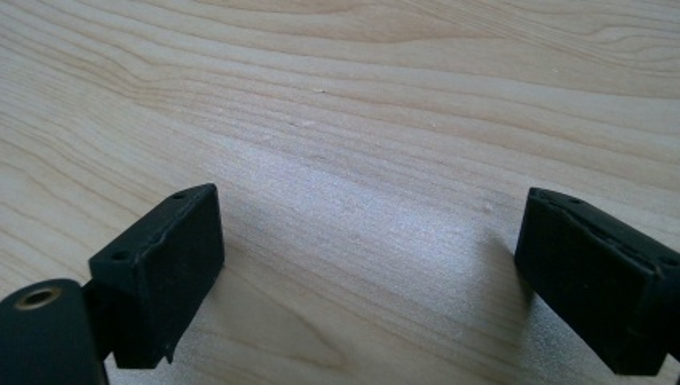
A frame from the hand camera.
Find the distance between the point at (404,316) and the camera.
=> roughly 9.3 cm
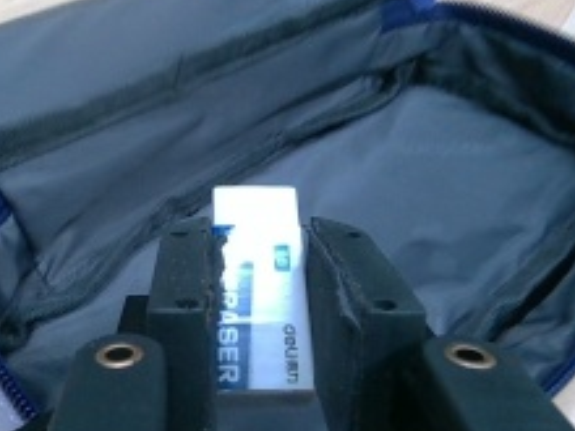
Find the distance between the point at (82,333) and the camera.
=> roughly 15.1 cm
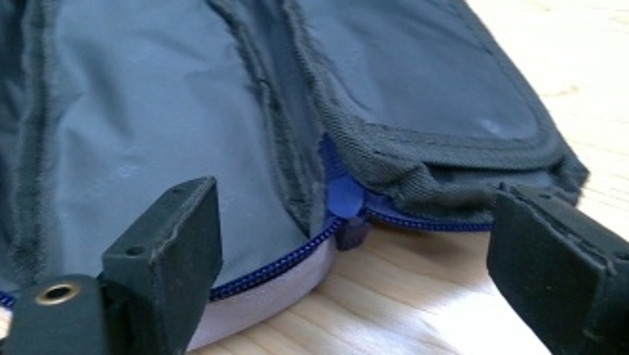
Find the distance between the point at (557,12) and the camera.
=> roughly 21.3 cm
